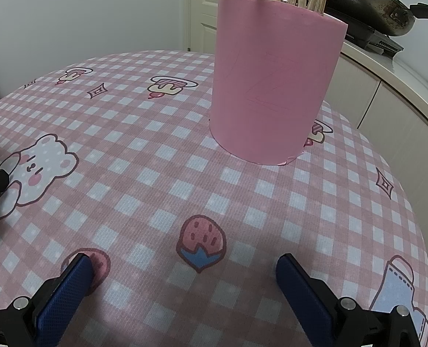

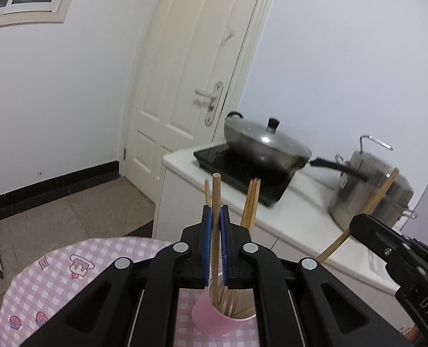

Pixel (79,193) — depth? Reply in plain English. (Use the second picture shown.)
Pixel (79,193) has a depth from the camera of 1240 mm.

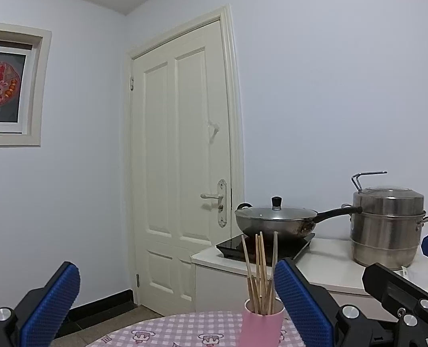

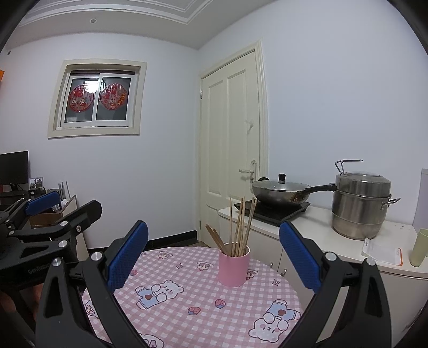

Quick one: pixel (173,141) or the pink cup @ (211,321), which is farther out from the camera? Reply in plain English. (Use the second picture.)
In terms of distance to the camera, between the pink cup @ (211,321) and pixel (173,141) the larger belongs to pixel (173,141).

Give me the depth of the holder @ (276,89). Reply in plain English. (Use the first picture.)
From where the picture was taken, the holder @ (276,89) is about 116 mm away.

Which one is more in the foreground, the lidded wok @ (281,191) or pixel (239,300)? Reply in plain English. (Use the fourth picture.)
The lidded wok @ (281,191) and pixel (239,300) differ in depth, and the closer of them is pixel (239,300).

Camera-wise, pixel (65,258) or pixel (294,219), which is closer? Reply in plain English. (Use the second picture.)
Looking at pixel (65,258) and pixel (294,219), the camera sits closer to pixel (65,258).

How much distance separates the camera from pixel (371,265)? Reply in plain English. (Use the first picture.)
From where the picture was taken, pixel (371,265) is about 114 mm away.

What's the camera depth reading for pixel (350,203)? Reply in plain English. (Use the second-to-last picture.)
The distance from the camera to pixel (350,203) is 952 mm.

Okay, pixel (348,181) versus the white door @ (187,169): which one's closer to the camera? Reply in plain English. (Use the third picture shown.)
Checking pixel (348,181) against the white door @ (187,169), the one with less depth is pixel (348,181).

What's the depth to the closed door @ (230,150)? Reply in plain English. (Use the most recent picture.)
The closed door @ (230,150) is at a depth of 1453 mm.

